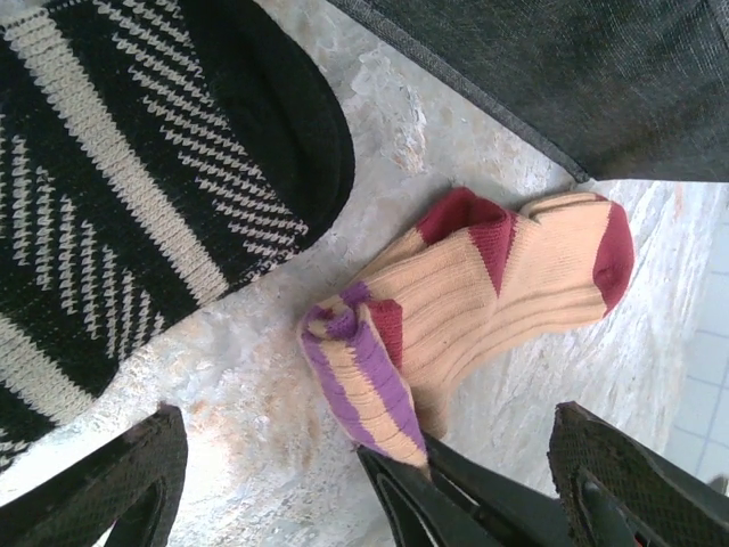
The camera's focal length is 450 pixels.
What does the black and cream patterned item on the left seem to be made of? It seems to be made of knitted fabric.
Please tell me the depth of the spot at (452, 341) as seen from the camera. about 202 millimeters
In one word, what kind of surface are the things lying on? Floor
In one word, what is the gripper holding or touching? Sock
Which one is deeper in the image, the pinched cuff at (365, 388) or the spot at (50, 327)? the pinched cuff at (365, 388)
